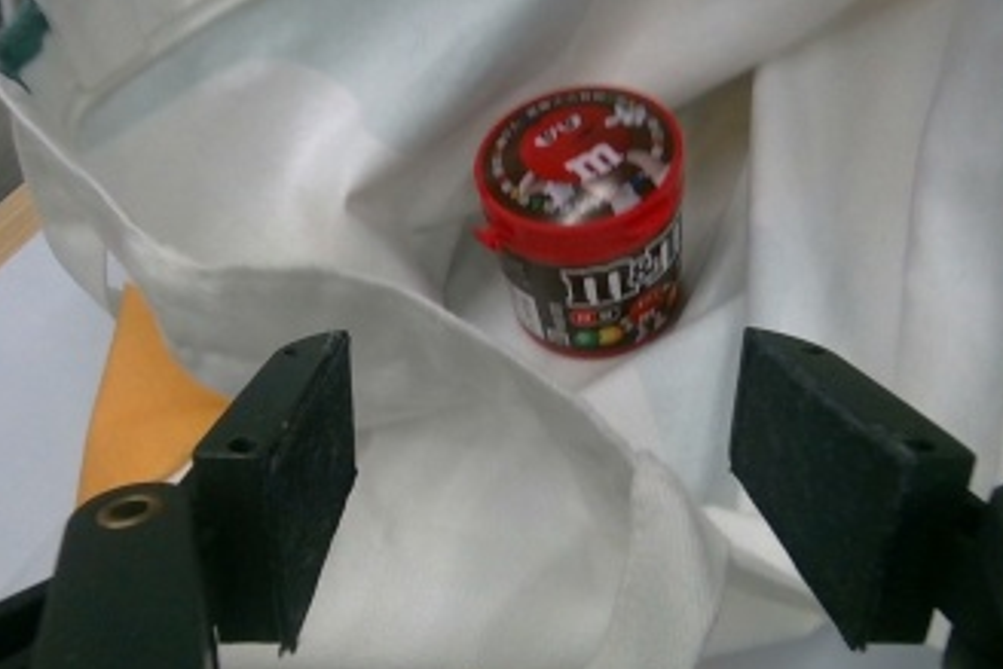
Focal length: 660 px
### wondering how long the tub is
The actual length of the tub is close to 3.6 inches.

### I want to know how far the tub is from the camera.
Along the camera's viewing axis, the tub is 7.4 inches out.

### Planning a pinch grasp on the tub: how wide is it?
Side to side, the width of the tub is about 2.3 inches.

